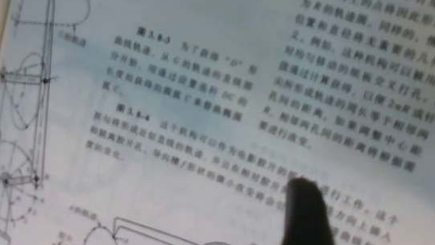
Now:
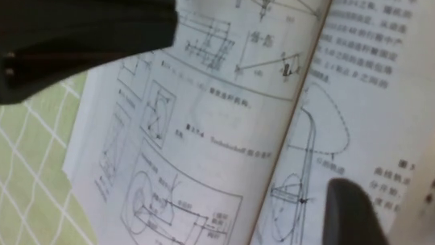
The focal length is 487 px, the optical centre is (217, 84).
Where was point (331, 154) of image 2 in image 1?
[72, 25]
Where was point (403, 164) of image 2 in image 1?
[142, 31]
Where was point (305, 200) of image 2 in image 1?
[49, 79]
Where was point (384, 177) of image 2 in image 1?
[124, 47]
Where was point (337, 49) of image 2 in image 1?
out of view
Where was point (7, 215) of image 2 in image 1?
out of view
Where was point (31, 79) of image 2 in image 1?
out of view
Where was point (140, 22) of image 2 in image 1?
out of view
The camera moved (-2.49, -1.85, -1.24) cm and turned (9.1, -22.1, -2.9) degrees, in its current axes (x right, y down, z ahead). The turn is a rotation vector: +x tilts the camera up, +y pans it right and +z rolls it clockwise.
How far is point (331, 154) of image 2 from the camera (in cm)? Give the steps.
In image 1: (72, 25)
Lens distortion: small
With the camera's turn undone = (72, 25) rotated by (-9.1, 22.1, 2.9) degrees = (266, 102)
Disparity in x = 266 - 331 = -65 px
Pixels from centre = 266 - 217 = 49 px
Depth = (focal length * move right - pixels from centre * move ahead) / disparity = (487 * (-2.49) - 49 * (-1.24)) / (-65) = (-1212.63 - (-60.76)) / (-65) = -1151.87 / (-65) = 17.7 cm
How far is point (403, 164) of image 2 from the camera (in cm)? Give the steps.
In image 1: (142, 31)
Lens distortion: small
With the camera's turn undone = (142, 31) rotated by (-9.1, 22.1, 2.9) degrees = (334, 110)
Disparity in x = 334 - 403 = -69 px
Pixels from centre = 334 - 217 = 117 px
Depth = (focal length * move right - pixels from centre * move ahead) / disparity = (487 * (-2.49) - 117 * (-1.24)) / (-69) = (-1212.63 - (-145.08)) / (-69) = -1067.55 / (-69) = 15.5 cm
